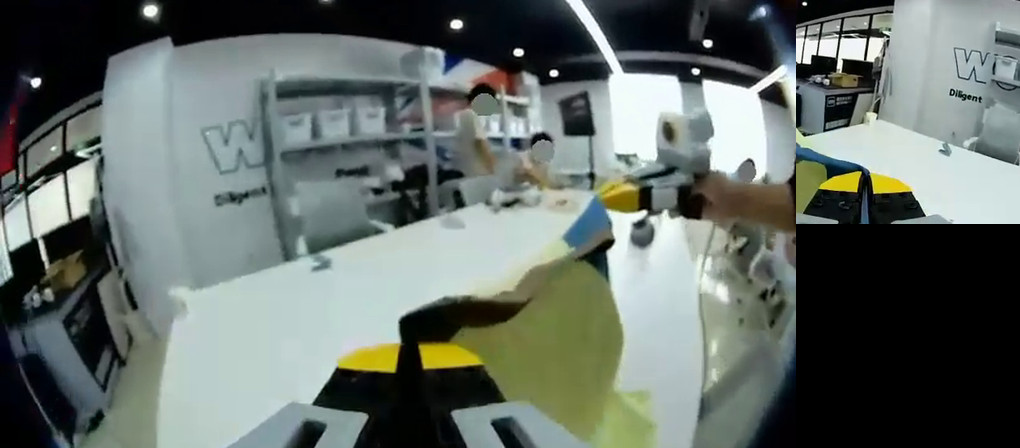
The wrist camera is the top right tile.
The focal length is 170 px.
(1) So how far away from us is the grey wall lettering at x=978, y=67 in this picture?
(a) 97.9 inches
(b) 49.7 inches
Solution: (a)
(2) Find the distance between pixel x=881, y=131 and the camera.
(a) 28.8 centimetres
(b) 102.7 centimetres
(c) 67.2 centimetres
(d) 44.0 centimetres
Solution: (b)
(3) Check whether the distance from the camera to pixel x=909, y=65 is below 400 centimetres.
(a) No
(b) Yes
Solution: (b)
